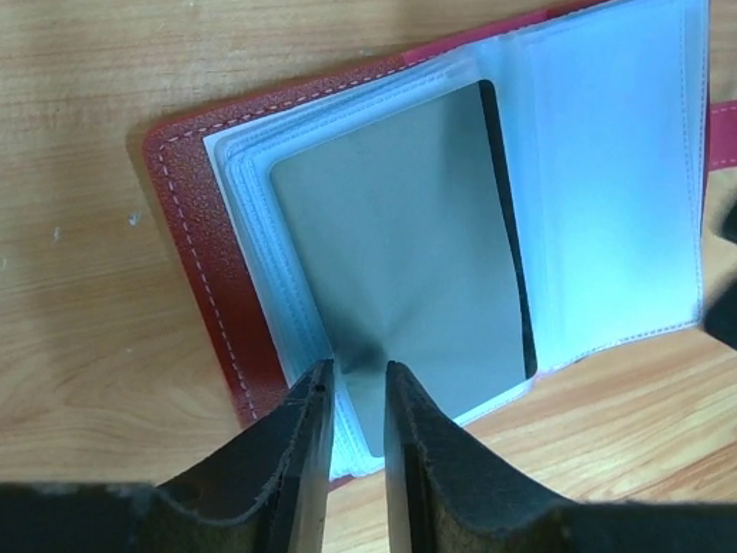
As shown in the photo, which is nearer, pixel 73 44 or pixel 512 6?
pixel 73 44

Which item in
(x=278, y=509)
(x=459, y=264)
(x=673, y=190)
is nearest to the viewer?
(x=278, y=509)

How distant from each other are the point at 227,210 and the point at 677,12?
12.8cm

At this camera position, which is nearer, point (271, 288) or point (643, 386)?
point (271, 288)

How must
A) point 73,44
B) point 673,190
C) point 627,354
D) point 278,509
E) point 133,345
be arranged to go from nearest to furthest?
point 278,509, point 73,44, point 133,345, point 673,190, point 627,354

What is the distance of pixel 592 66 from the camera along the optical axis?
157 mm

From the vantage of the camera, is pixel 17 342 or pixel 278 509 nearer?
pixel 278 509

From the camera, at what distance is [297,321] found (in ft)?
0.461

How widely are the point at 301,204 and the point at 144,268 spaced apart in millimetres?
35

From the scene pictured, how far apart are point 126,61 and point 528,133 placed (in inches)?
3.67

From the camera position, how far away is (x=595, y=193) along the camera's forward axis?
16.8cm

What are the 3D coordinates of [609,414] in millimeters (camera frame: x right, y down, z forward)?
(86, 49, 219)

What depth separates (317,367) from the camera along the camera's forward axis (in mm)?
136

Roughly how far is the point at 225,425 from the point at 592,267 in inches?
4.29

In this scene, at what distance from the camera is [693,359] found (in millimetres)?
234

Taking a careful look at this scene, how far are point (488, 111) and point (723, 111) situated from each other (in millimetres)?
90

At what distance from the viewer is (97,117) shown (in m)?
0.115

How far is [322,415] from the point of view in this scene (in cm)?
11.6

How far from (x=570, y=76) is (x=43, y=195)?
0.123m

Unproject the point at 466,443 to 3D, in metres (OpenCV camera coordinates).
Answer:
(0.015, 0.026, 0.093)

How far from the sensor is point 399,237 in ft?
0.471

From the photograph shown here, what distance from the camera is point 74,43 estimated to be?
11.0 centimetres

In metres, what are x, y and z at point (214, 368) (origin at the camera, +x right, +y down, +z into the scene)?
(-0.036, 0.021, 0.141)
